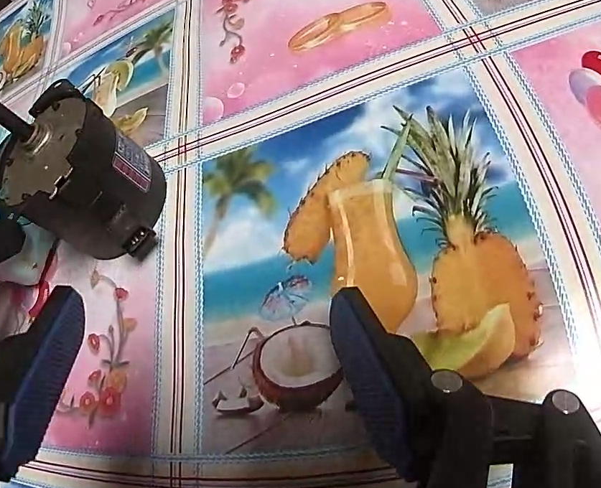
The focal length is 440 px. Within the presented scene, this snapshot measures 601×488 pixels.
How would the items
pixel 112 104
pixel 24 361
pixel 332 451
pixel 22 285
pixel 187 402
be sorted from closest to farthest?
pixel 24 361, pixel 332 451, pixel 187 402, pixel 22 285, pixel 112 104

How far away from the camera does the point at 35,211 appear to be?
0.146 meters

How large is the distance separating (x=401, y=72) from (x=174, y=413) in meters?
0.162

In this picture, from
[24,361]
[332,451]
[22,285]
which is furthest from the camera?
[22,285]

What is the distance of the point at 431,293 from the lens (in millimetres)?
137

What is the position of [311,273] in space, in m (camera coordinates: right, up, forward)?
(0.004, -0.010, 0.156)

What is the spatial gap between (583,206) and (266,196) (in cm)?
12.0

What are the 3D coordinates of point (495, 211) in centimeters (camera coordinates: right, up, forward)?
(6.6, 0.9, 13.8)

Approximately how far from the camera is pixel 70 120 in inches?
6.09

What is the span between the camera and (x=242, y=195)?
0.180 metres

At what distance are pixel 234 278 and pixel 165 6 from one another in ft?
0.732

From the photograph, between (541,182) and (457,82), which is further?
(457,82)

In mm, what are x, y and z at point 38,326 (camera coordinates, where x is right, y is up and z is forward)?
(-59, -21, 89)

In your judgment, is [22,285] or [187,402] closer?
[187,402]

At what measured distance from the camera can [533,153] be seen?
13.9 centimetres

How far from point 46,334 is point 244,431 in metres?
0.078

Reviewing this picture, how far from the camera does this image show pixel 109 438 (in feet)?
0.509

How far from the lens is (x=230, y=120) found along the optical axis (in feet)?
0.655

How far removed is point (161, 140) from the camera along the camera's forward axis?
212 mm

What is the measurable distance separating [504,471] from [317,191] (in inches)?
4.70

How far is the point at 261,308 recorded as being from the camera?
0.515 feet

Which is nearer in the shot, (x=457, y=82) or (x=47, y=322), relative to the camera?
(x=47, y=322)

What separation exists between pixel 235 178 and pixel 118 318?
79mm
